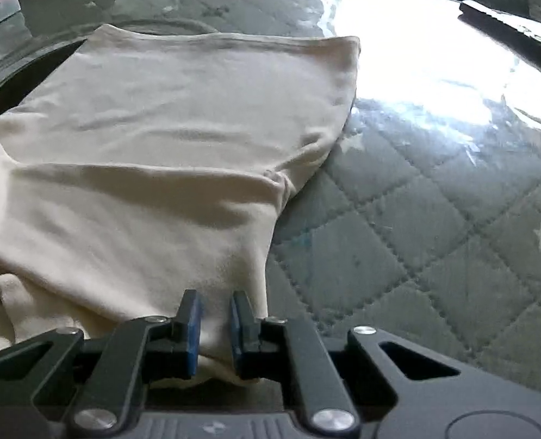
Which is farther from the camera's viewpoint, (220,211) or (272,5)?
(272,5)

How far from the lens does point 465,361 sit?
166mm

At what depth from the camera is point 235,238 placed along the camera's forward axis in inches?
7.65

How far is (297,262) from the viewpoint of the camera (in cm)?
20.3

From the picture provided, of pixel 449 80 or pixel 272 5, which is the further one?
pixel 272 5

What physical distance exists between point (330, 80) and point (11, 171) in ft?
0.819

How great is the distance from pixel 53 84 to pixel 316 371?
366 mm

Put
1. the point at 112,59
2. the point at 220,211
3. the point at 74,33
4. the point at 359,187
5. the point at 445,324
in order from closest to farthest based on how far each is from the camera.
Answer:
the point at 445,324, the point at 220,211, the point at 359,187, the point at 112,59, the point at 74,33

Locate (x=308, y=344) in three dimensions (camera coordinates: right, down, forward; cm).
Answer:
(0.9, 2.8, 8.7)

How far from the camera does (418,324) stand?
0.179 meters

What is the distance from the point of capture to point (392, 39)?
384 millimetres

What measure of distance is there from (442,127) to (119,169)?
228mm

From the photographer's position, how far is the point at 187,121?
27.9cm

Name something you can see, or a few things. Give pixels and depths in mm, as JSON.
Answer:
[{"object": "table", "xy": [458, 208], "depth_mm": 227}]

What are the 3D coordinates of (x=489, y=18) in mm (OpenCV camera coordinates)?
(295, -253, 426)

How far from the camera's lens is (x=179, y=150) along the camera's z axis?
25.5 centimetres

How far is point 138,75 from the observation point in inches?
13.20

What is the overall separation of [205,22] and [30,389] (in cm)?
43.8
